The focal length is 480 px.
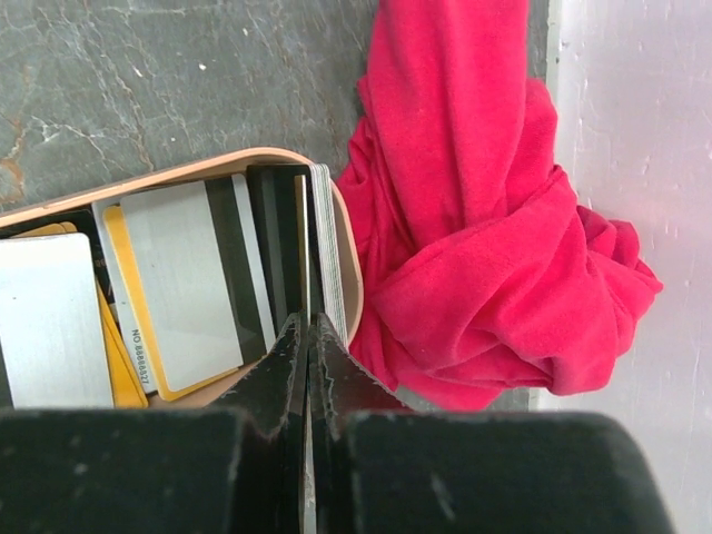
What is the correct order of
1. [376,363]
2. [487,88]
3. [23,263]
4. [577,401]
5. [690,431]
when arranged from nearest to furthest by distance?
1. [23,263]
2. [487,88]
3. [376,363]
4. [690,431]
5. [577,401]

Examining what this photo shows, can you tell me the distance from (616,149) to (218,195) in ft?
0.839

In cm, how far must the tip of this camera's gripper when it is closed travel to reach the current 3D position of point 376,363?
9.9

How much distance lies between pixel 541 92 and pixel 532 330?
0.117m

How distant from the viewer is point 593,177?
334 mm

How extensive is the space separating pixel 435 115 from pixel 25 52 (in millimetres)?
164

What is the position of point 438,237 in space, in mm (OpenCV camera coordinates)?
(37, -14, 225)

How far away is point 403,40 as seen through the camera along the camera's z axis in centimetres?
21.0

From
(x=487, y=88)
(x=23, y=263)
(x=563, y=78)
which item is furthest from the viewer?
(x=563, y=78)

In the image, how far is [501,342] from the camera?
0.700 ft

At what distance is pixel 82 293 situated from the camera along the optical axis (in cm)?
17.6

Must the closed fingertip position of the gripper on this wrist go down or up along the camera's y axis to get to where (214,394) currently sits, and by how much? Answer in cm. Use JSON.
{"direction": "down", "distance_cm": 3.9}

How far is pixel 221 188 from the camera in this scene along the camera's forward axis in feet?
0.667

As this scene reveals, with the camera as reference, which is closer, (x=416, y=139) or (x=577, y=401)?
(x=416, y=139)

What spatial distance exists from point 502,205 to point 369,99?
0.255ft

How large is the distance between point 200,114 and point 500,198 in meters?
0.133

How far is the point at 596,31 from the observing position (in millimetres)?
317

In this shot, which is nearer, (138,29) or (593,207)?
(138,29)

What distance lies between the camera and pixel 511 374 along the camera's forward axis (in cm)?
23.2

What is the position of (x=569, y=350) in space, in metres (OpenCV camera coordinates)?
(0.085, 0.034, 0.201)

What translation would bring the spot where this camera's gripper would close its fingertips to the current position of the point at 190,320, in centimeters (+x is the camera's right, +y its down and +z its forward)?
(-5.7, 0.6, 5.3)

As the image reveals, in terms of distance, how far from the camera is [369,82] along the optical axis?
0.223m

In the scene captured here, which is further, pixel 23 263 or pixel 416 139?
pixel 416 139

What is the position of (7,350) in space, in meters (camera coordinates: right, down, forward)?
(-0.129, 0.031, 0.166)

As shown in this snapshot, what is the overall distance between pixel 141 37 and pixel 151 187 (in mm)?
64

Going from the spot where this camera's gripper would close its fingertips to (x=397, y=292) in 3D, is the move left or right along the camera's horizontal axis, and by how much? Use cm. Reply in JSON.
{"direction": "right", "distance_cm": 3.2}

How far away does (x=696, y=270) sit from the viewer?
0.955ft
